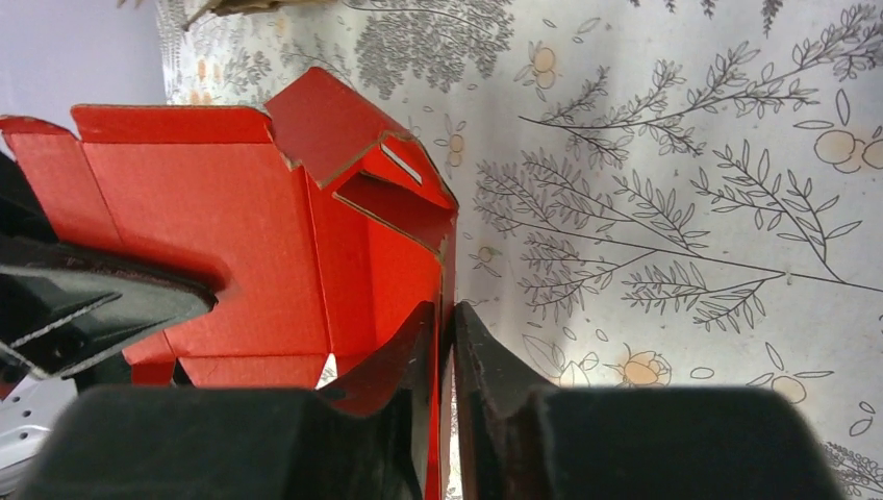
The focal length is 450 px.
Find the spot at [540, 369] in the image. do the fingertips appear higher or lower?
higher
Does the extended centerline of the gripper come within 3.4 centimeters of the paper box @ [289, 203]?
nope
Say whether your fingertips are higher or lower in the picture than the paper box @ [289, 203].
lower
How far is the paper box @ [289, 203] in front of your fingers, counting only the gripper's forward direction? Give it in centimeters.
4.8
